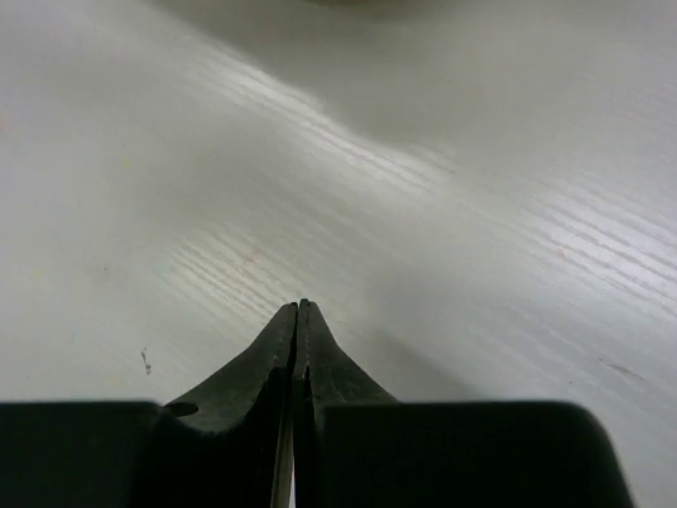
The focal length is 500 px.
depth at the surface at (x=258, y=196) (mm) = 202
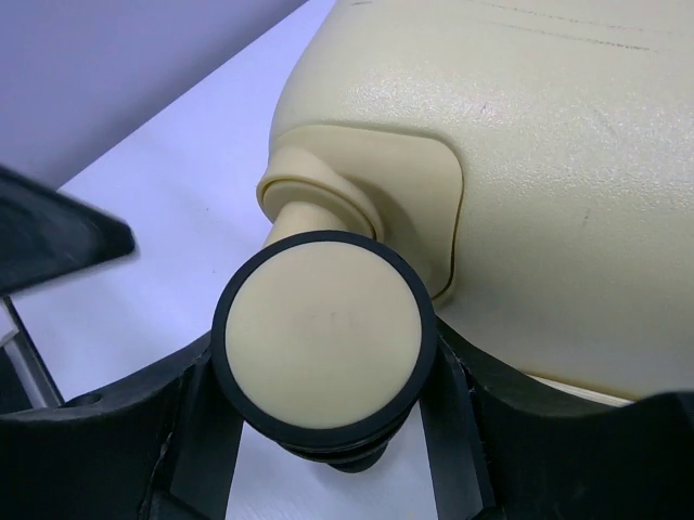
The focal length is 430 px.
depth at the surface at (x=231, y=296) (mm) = 111
